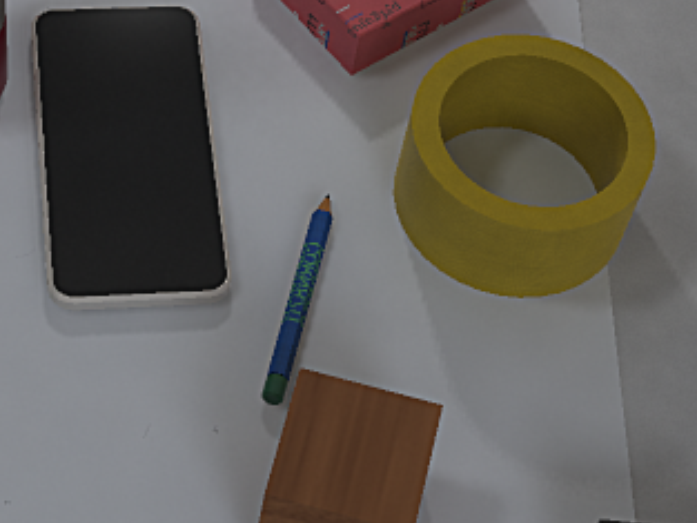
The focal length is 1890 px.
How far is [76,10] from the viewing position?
0.817 metres

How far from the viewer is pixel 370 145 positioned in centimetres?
80.7

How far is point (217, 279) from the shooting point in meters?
0.749

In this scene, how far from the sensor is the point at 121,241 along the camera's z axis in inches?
29.66

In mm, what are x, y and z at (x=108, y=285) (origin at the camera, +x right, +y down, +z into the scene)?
(-95, 10, 741)

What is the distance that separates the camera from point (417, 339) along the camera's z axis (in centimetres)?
75.5

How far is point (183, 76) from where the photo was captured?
804 millimetres

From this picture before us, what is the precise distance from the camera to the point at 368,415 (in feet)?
2.205

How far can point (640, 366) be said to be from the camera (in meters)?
0.763

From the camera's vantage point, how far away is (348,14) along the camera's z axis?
31.89 inches
